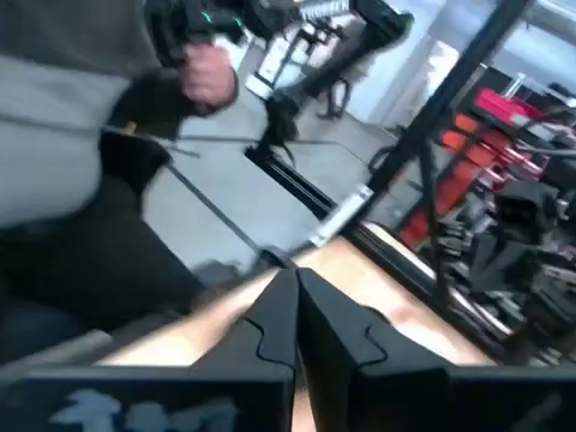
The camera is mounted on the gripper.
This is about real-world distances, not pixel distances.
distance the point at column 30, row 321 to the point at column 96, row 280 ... 116 millimeters.
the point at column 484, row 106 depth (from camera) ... 2187 millimeters.
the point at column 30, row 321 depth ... 579 millimeters.
